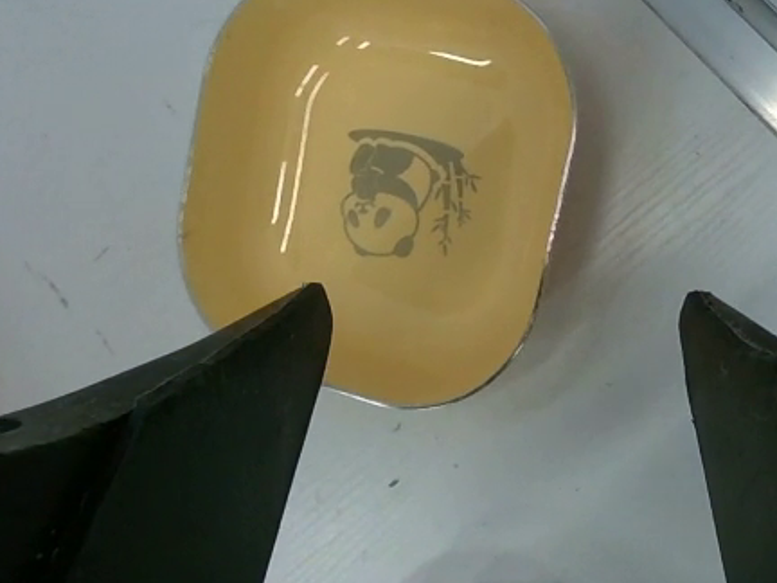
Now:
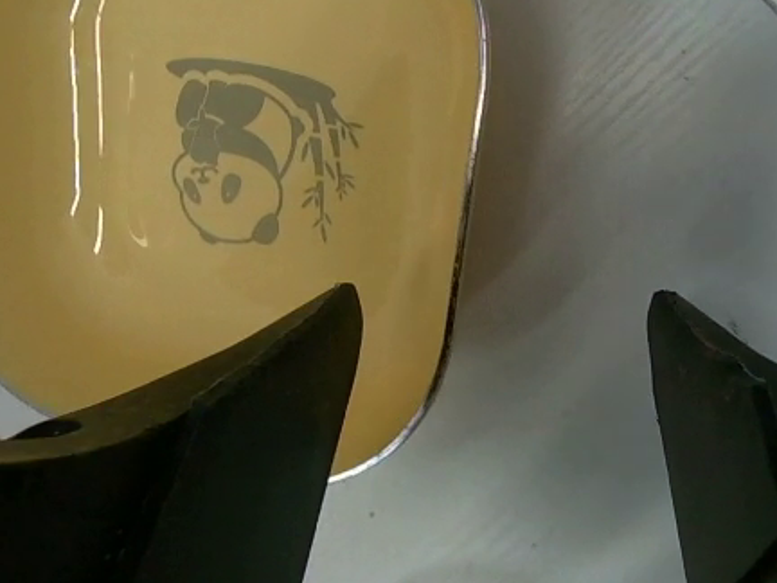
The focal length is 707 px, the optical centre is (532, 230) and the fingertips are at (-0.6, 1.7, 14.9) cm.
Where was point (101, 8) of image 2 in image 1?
[314, 92]
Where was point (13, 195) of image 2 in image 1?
[236, 211]
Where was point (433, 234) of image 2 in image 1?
[524, 252]
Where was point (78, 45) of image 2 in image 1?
[294, 116]
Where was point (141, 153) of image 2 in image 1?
[322, 191]
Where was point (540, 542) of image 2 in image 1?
[583, 487]
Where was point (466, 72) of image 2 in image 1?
[558, 144]
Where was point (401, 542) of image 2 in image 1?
[477, 488]
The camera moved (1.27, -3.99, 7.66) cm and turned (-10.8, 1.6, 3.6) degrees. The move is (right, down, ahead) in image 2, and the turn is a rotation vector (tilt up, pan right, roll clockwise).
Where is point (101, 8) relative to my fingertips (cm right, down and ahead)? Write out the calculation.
Match in image 1: (314, 92)
Lens distortion: small
Without the rotation = (314, 92) rotated by (10.8, -1.6, -3.6) degrees = (266, -39)
Disparity in x = 266 - 101 = 165 px
Pixels from centre = 266 - 532 = -266 px
Depth = (focal length * move right - pixels from centre * move ahead) / disparity = (707 * 1.27 - (-266) * 7.66) / 165 = (897.89 - (-2037.56)) / 165 = 2935.45 / 165 = 17.8 cm
Right of the camera ≈ -11.0 cm
Down from the camera ≈ -5.7 cm
Offset = (right, down, depth) - fingertips = (-11.0, -5.7, 17.8) - (-0.6, 1.7, 14.9) = (-10.4, -7.4, 2.9) cm
Is that point where the fingertips would close? no
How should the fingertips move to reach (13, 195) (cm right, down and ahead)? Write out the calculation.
Match in image 1: (236, 211)
Lens distortion: small
Without the rotation = (236, 211) rotated by (10.8, -1.6, -3.6) degrees = (201, 94)
Disparity in x = 201 - 13 = 188 px
Pixels from centre = 201 - 532 = -331 px
Depth = (focal length * move right - pixels from centre * move ahead) / disparity = (707 * 1.27 - (-331) * 7.66) / 188 = (897.89 - (-2535.46)) / 188 = 3433.35 / 188 = 18.3 cm
Right of the camera ≈ -13.7 cm
Down from the camera ≈ -0.9 cm
Offset = (right, down, depth) - fingertips = (-13.7, -0.9, 18.3) - (-0.6, 1.7, 14.9) = (-13.1, -2.6, 3.4) cm
Is that point where the fingertips would close? no
